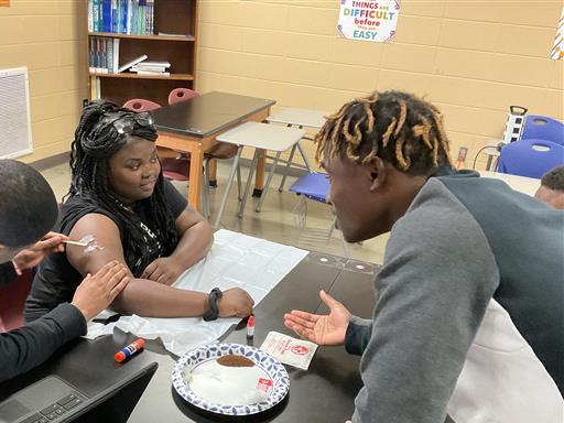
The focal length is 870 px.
So how far away from us is the woman with braided hair at 129,224 in this picture in m? -> 2.41
What depth would a depth sensor at the camera report for the red and white packet at 290,349 in m? -> 2.02
Tell me how wide the woman with braided hair at 129,224 is. Use m. -> 0.47
